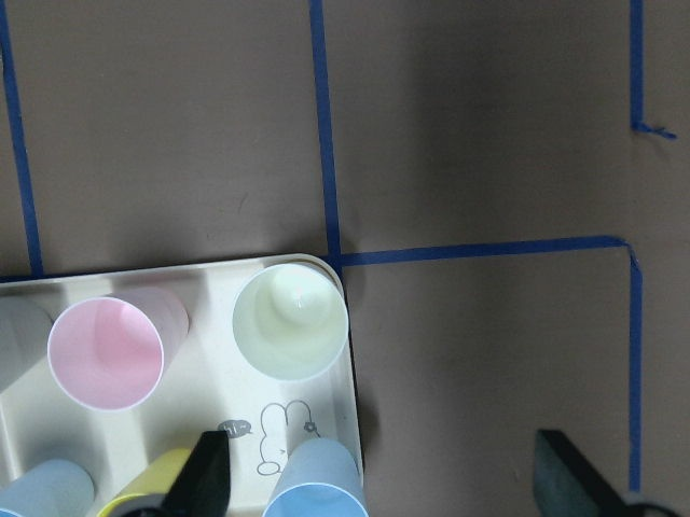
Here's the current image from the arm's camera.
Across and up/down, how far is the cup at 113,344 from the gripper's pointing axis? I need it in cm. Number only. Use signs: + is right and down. (-19.0, 3.0)
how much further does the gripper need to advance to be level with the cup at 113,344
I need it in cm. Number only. 21.3
